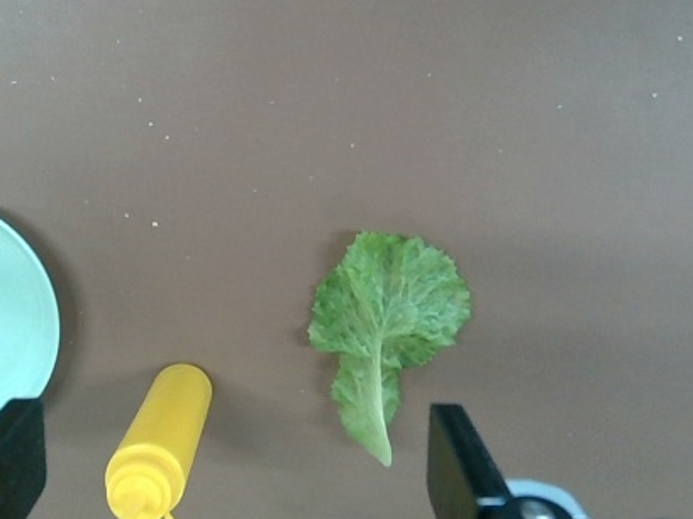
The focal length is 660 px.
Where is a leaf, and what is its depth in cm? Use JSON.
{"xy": [392, 304], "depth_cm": 49.5}
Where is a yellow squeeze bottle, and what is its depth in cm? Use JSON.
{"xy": [151, 463], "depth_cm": 37.5}
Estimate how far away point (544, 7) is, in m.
0.486
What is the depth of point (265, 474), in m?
0.533
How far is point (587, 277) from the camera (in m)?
0.510
